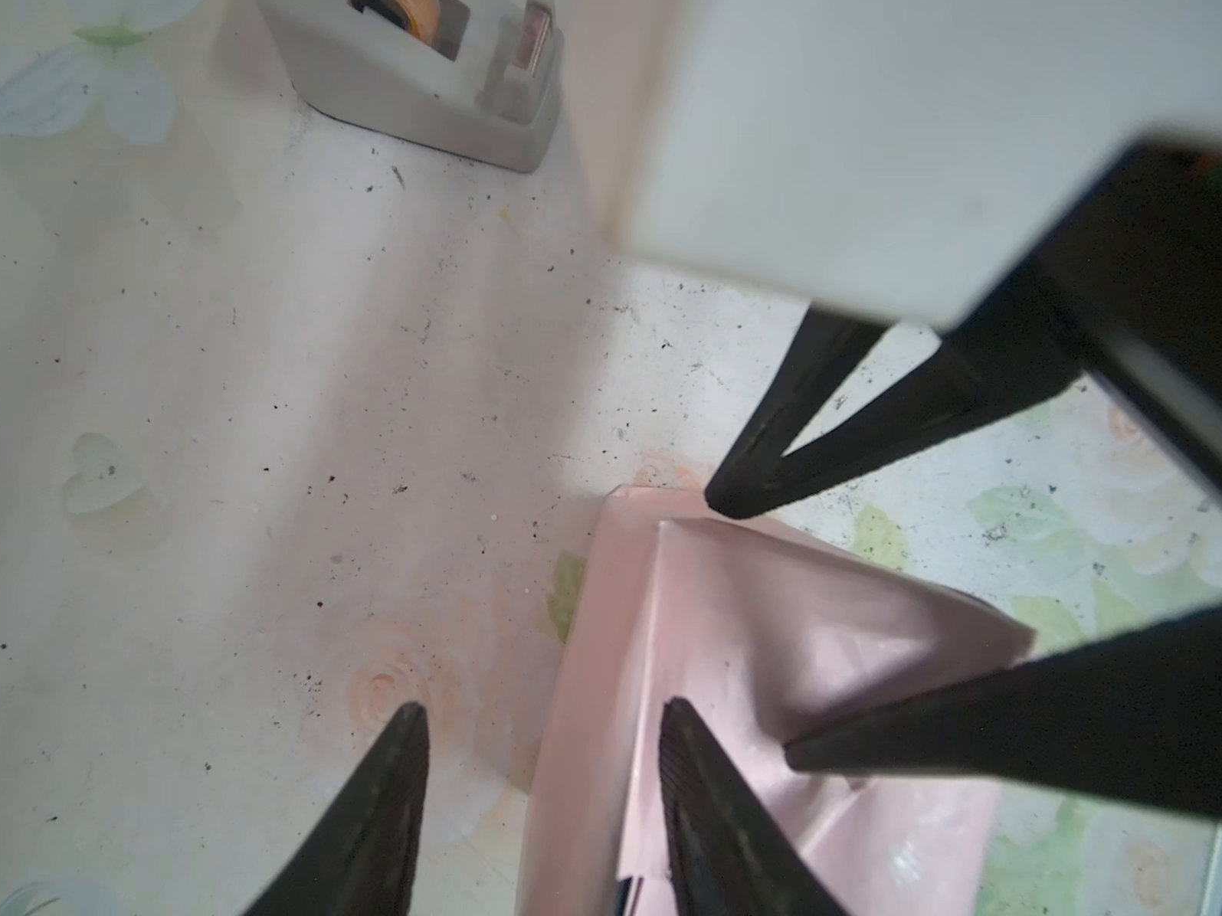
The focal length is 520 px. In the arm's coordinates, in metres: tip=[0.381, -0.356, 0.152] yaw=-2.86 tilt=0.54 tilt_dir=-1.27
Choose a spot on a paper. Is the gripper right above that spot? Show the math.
Paper: pixel (745, 633)
Spot straight below the gripper: (544, 586)
Offset right in the picture ≈ 0.041 m
Offset up in the picture ≈ 0.015 m, after correcting for the viewing angle (in raw pixels, the point is below the landing spot)
Picture right, in the arm's axes = (cos(yaw), sin(yaw)) = (cos(-2.86), sin(-2.86)) = (-0.961, -0.278)
Picture up, in the arm's axes = (-sin(yaw), cos(yaw)) = (0.278, -0.961)
Move = offset right × picture right + offset up × picture up = 0.041 × (-0.961, -0.278) + 0.015 × (0.278, -0.961) = (-0.035, -0.026) m
Target = tip + move = (0.381, -0.356) + (-0.035, -0.026) = (0.346, -0.382) m
Distance to move = √((-0.035)² + (-0.026)²) = 0.044 m
Lined up (within 0.02 m)? 0.044 ≥ 0.02, so no
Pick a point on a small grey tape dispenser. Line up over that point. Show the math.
Small grey tape dispenser: pixel (425, 76)
Spot straight below the gripper: (544, 586)
Offset right in the picture ≈ -0.047 m
Offset up in the picture ≈ 0.194 m
Picture right, in the arm's axes = (cos(yaw), sin(yaw)) = (cos(-2.86), sin(-2.86)) = (-0.961, -0.278)
Picture up, in the arm's axes = (-sin(yaw), cos(yaw)) = (0.278, -0.961)
Move = offset right × picture right + offset up × picture up = -0.047 × (-0.961, -0.278) + 0.194 × (0.278, -0.961) = (0.099, -0.173) m
Target = tip + move = (0.381, -0.356) + (0.099, -0.173) = (0.480, -0.529) m
Distance to move = √(0.099² + (-0.173)²) = 0.199 m
Lined up to begin with (within 0.02 m)? 0.199 ≥ 0.02, so no
